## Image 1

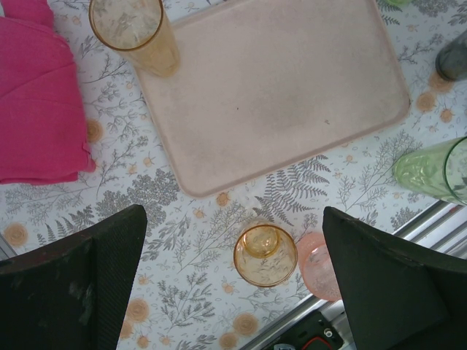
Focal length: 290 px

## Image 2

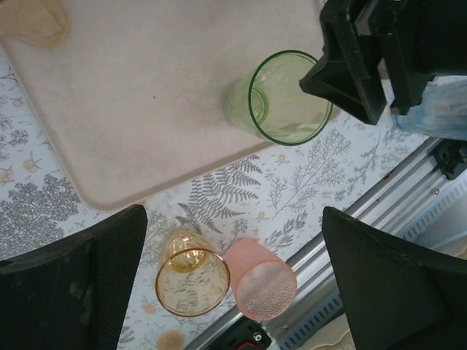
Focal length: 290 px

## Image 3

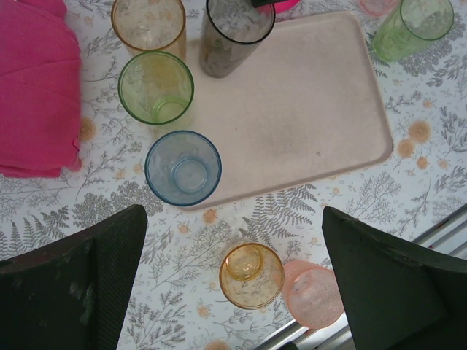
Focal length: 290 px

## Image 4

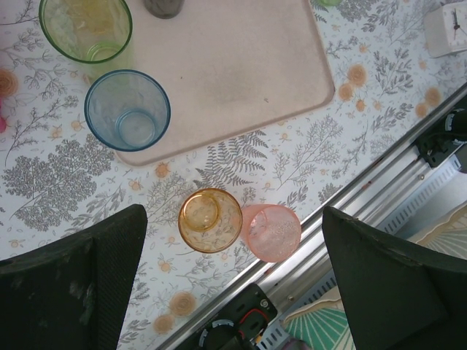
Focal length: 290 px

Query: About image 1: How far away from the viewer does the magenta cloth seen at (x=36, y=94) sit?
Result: 38.9 cm
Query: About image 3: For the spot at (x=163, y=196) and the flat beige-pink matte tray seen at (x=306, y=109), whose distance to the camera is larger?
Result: the flat beige-pink matte tray seen at (x=306, y=109)
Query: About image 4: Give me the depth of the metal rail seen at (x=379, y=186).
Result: 53.8 cm
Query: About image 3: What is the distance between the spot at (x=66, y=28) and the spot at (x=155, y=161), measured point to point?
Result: 24.0 cm
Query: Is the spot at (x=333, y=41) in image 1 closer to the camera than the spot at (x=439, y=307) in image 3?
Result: no
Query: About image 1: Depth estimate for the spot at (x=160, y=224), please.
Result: 46.5 cm
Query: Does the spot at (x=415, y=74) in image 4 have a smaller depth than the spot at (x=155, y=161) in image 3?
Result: no
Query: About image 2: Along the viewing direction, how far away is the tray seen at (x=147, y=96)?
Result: 35.1 cm
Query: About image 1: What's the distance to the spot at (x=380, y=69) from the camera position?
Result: 44.0 cm
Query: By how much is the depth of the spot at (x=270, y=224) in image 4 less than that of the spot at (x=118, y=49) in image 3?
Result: 8.3 cm
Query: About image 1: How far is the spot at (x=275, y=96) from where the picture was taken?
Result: 44.7 cm
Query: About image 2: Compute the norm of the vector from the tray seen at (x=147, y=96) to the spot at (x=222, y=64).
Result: 10.4 cm
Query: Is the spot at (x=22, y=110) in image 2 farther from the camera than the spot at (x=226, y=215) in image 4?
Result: no
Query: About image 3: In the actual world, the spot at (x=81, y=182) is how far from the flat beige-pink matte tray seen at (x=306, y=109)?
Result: 37.8 cm
